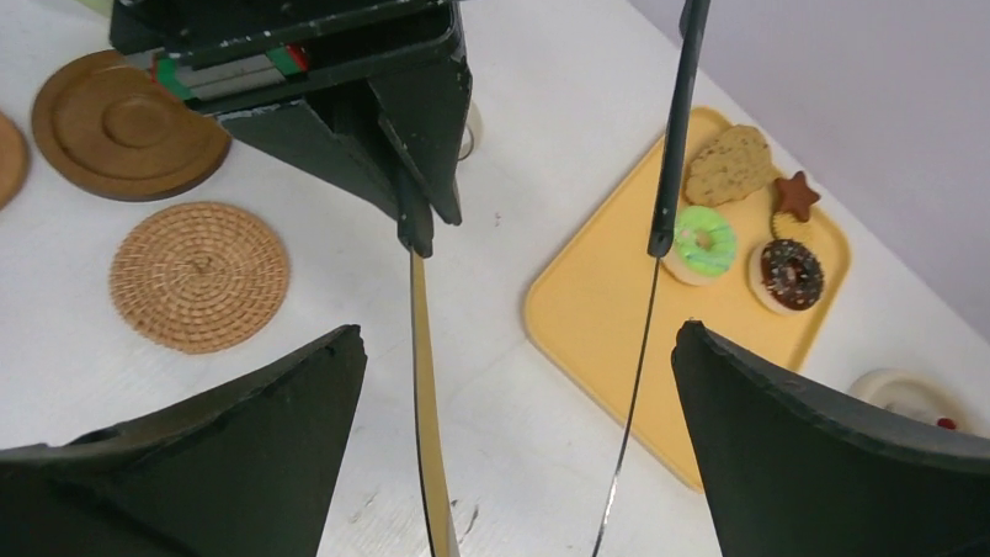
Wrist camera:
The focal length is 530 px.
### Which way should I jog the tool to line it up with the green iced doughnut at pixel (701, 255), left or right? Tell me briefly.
Hmm, right.

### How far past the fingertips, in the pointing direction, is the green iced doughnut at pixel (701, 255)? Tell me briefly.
Roughly 20 cm ahead of the tips.

